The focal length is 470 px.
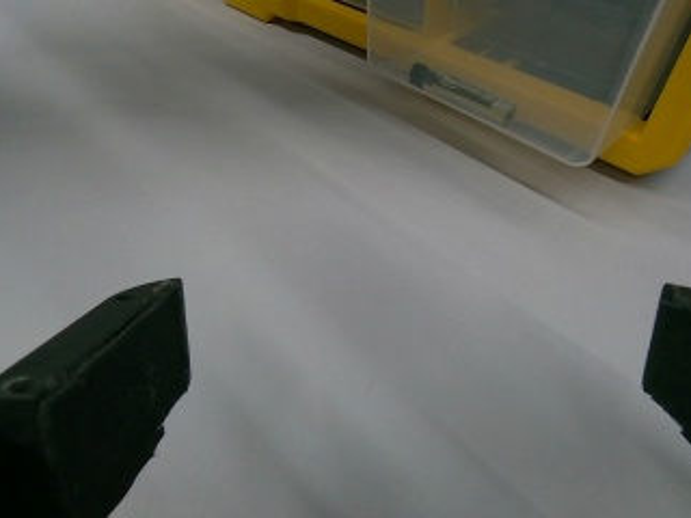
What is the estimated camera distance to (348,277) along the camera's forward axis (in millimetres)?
171

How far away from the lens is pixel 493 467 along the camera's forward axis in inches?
4.92

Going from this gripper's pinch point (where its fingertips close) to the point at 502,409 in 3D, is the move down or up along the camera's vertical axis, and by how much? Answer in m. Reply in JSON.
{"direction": "down", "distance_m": 0.038}

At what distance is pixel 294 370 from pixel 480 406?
5.7cm

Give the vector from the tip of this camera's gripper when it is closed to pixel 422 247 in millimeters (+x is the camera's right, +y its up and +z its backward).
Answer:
(15, 11, -68)

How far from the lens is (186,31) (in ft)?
1.06

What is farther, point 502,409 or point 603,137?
point 603,137

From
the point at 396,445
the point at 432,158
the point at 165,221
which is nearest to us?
the point at 396,445

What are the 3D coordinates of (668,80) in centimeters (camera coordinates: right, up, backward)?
(11.8, 6.5, -16.5)

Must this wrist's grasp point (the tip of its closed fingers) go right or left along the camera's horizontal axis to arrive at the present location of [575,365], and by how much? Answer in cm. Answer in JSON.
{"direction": "right", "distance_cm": 5.8}

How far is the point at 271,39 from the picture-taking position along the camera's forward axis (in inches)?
12.13

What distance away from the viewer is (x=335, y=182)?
0.21 metres

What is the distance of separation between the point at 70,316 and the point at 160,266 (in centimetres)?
3.4

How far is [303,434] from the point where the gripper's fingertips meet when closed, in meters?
0.06

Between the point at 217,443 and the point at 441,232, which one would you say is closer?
the point at 217,443

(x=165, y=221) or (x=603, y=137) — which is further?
(x=165, y=221)

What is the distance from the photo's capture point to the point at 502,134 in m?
0.23

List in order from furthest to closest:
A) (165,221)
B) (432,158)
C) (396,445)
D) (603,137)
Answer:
(432,158), (165,221), (603,137), (396,445)

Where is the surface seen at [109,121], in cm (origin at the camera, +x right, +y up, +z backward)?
(-12.2, 7.1, -24.9)

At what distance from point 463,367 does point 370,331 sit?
0.03m

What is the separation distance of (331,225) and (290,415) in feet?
0.26

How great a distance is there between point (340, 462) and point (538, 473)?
0.05m

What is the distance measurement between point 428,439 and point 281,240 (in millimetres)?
93

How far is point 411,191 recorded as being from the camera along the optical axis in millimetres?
202

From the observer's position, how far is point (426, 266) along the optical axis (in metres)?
0.17

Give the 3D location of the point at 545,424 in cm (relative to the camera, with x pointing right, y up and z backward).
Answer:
(5.7, -4.8, -13.2)

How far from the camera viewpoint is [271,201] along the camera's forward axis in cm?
20.1
